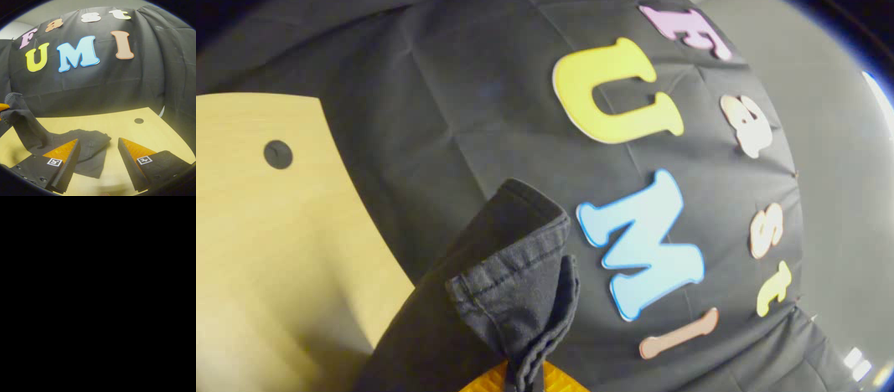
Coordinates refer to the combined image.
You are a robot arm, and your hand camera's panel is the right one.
**Question:** Tell me the distance from the camera to point (643,354). In centimetres, please. Digits only.
**Answer:** 68

**Question:** Depth estimate for point (589,119), please. In centimetres, please. Digits only.
**Answer:** 66

**Question:** Estimate, in the real 3D scene, the distance from the cuff at (514,296) to point (672,377). In centimetres, please. Digits only.
**Answer:** 104

**Question:** What's farther from the viewpoint: point (442,197) or the cuff at (514,296)?
**Answer:** point (442,197)

